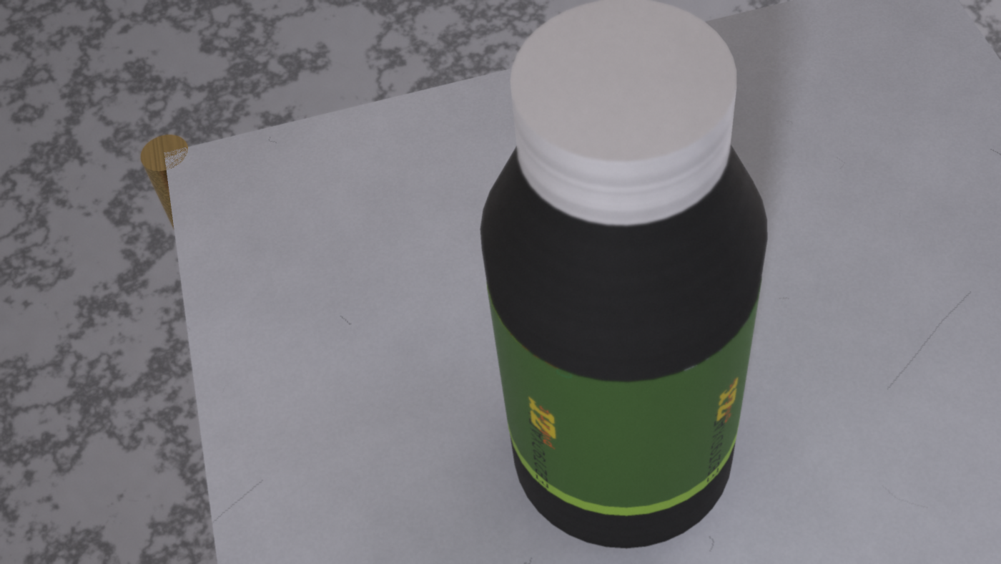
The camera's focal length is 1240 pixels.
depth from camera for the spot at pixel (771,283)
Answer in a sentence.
As far as I can tell, the spot at pixel (771,283) is 271 mm from the camera.

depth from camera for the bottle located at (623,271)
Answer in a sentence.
As far as I can tell, the bottle located at (623,271) is 173 mm from the camera.

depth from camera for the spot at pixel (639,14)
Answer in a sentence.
As far as I can tell, the spot at pixel (639,14) is 172 mm from the camera.

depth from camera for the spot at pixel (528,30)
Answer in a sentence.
As far as I can tell, the spot at pixel (528,30) is 2184 mm from the camera.

